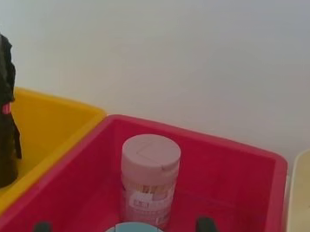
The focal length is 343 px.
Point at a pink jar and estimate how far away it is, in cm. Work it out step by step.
Position in the image: (149, 179)
Edge pixels: (121, 175), (176, 183)
Apparent span = √((176 − 121)² + (183 − 175)²) = 56 px
Actual span ≈ 4.7 cm
Distance from the camera = focal length × actual span / apparent span = 343 × 4.7 / 56 = 28.8 cm
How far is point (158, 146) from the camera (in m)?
0.294
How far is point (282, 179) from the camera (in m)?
0.279
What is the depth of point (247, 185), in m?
0.329
